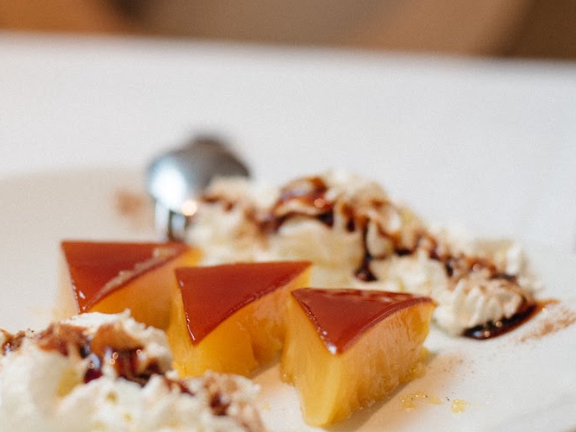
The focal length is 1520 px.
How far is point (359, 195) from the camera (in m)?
0.43
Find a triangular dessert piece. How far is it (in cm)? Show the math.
Position in the image: (352, 348)
Edges: (288, 381), (433, 303)
Size in pixels = sqrt((433 - 288)^2 + (381 - 303)^2) = 165 px
Real size: about 4.0 cm
Distance from the camera = focal length * real size / size in pixels = 1520 * 4.0 / 165 = 36.8 cm
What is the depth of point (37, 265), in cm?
44.1
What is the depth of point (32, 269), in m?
0.44
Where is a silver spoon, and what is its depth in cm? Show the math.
Position in the image: (187, 179)
Edges: (154, 221), (222, 141)
Size in pixels = sqrt((222 - 154)^2 + (221 - 141)^2) = 105 px
Real size: about 3.3 cm
Distance from the camera = focal length * real size / size in pixels = 1520 * 3.3 / 105 = 47.8 cm
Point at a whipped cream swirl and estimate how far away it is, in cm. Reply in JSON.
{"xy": [93, 394], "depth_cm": 32.7}
